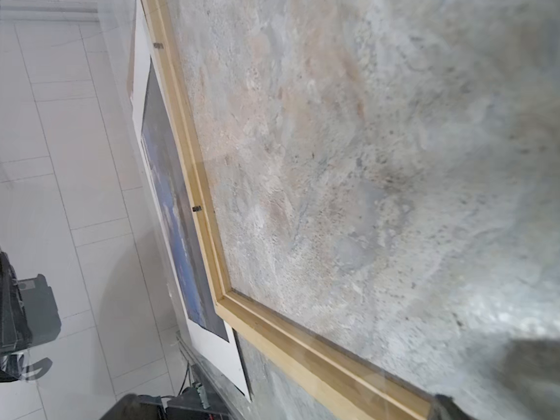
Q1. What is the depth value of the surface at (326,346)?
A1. about 17.4 cm

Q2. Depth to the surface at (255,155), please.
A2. about 20.6 cm

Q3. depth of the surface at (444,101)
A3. about 9.1 cm

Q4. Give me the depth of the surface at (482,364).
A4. about 9.5 cm

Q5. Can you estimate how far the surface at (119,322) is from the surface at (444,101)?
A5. about 86.2 cm

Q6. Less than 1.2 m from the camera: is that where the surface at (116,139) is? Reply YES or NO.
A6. YES

